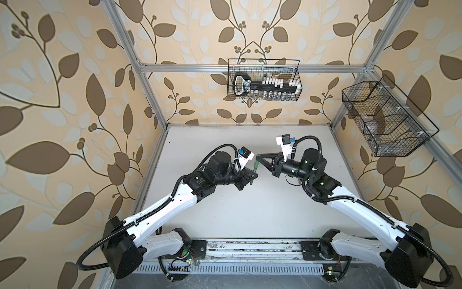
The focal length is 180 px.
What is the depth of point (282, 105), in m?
1.135
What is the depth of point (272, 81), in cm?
83.1
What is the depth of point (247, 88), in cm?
86.3
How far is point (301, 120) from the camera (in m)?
1.226
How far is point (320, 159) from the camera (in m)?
0.507
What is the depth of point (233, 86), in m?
0.859
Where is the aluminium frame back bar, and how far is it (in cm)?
(223, 68), 91.2 cm
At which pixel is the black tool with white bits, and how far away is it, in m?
(243, 85), 0.852 m
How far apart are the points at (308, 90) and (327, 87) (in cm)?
10.7
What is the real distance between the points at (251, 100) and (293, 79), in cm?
27.7
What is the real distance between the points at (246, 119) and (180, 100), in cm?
44.9
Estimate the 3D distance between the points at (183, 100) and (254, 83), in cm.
49.6
